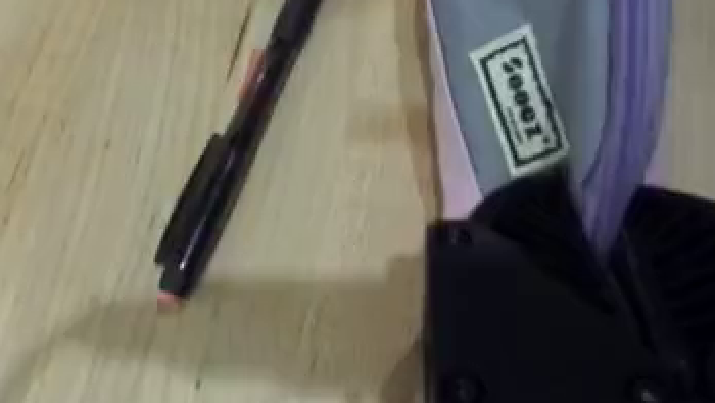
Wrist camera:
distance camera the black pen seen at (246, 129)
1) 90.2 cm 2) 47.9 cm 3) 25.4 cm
3)
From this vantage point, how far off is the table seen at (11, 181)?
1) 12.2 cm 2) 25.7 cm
2)
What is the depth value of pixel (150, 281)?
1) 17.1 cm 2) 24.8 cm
2)
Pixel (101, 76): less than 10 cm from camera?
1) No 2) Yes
1)
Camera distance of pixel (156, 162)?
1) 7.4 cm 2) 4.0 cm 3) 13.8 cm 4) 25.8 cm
4)
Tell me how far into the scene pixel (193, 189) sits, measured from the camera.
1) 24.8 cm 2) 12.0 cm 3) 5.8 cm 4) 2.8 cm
1)
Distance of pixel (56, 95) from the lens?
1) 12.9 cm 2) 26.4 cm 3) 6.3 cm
2)
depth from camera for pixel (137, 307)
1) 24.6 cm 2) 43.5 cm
1)
